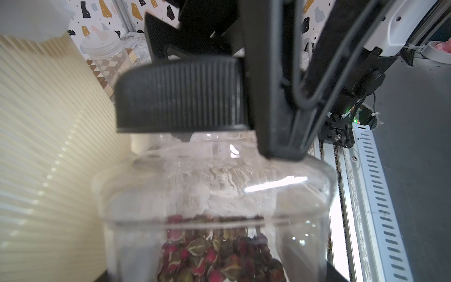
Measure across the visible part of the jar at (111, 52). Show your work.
True size ≈ 5.3 cm
Endpoints: (95, 64), (122, 45)
Size in pixels = √((122 - 95)² + (64 - 45)²) = 33 px
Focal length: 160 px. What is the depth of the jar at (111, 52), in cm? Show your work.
Distance from the camera = focal length · true size / size in pixels = 160 · 5.3 / 33 = 25.7 cm
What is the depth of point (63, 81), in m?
0.116
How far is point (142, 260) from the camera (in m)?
0.056
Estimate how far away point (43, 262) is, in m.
0.090
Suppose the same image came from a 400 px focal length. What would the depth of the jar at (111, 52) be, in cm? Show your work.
Distance from the camera = focal length · true size / size in pixels = 400 · 5.3 / 33 = 64.2 cm
